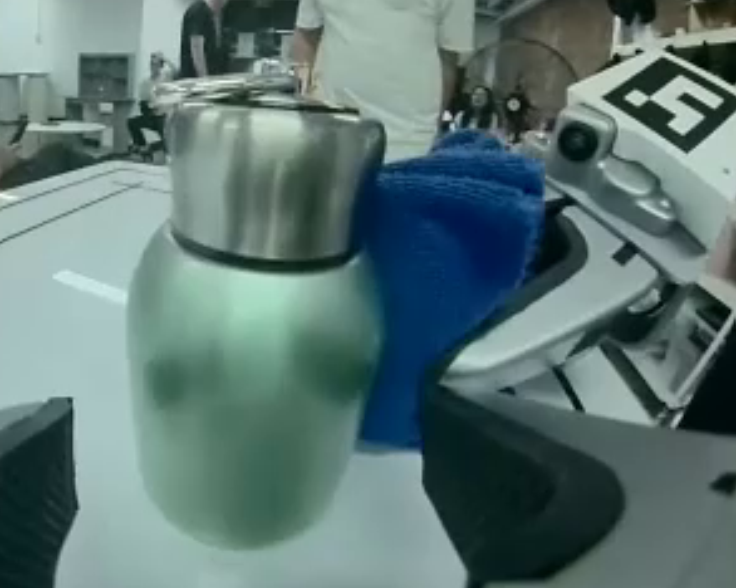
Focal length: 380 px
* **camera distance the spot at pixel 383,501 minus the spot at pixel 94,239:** -116 mm.
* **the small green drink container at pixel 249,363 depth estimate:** 78 mm.
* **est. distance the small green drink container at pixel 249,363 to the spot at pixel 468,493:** 57 mm.
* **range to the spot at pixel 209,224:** 71 mm.
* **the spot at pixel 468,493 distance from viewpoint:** 87 mm.
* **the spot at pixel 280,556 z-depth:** 119 mm.
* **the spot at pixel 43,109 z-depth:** 3329 mm.
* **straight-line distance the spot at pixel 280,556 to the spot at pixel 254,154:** 128 mm.
